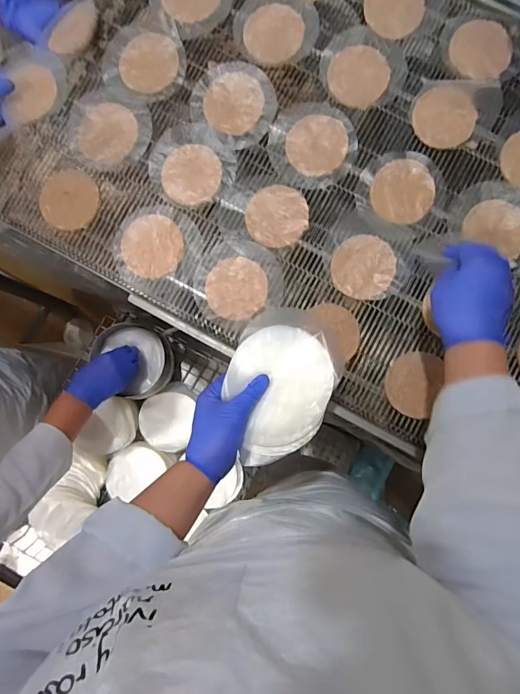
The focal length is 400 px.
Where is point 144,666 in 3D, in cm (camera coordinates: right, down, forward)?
(-4.7, 12.9, 16.0)

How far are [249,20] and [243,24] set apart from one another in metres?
0.011

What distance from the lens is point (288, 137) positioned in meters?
0.561

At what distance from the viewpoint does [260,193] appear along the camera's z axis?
553mm

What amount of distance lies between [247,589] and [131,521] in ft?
0.648

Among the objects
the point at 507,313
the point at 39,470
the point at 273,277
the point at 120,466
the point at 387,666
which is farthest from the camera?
the point at 120,466

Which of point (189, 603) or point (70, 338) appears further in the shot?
point (70, 338)

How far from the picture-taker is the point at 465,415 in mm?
377

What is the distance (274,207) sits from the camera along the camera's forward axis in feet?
1.807

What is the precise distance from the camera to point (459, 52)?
0.575 meters

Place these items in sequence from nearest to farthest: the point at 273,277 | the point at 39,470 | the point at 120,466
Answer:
the point at 273,277
the point at 39,470
the point at 120,466

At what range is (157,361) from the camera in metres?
0.802

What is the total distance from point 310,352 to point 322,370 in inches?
0.98

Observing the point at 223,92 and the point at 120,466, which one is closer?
the point at 223,92

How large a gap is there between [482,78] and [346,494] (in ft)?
2.124

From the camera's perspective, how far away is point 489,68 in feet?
1.866

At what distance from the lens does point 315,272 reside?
54.7 centimetres

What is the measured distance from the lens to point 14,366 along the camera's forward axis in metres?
0.821

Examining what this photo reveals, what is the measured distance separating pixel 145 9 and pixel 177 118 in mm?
188

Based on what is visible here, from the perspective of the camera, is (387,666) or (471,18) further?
(471,18)

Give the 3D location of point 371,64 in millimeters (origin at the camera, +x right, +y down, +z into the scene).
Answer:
(160, -405, 570)

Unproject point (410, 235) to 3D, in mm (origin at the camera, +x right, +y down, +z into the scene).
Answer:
(207, -153, 545)

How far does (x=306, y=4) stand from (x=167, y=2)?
8.08 inches
